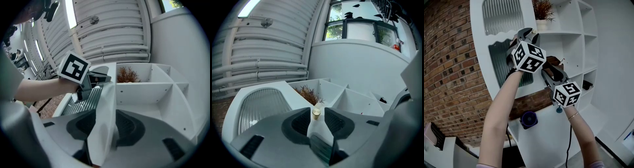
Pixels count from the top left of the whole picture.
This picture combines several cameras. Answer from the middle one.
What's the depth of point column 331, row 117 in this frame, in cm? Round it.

7 cm.

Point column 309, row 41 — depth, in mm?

1146 mm.

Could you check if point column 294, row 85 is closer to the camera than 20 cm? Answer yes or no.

No.

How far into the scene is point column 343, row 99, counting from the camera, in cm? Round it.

45 cm.

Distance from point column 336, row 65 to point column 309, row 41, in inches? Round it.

42 in.

